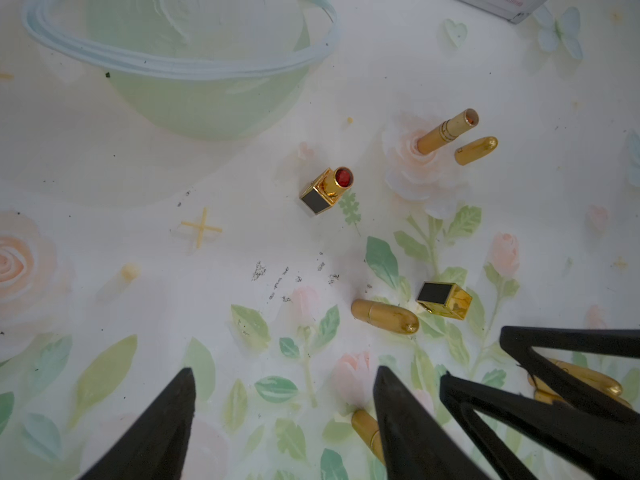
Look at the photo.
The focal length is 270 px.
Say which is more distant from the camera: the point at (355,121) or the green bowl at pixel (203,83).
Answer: point at (355,121)
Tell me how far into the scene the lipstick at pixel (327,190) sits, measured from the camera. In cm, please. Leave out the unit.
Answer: 21.5
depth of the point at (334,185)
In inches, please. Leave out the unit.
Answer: 8.0
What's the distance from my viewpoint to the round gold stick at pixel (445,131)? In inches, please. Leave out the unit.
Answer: 10.8
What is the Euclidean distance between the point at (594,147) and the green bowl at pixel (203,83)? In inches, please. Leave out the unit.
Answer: 20.5
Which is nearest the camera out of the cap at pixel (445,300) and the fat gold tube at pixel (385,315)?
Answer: fat gold tube
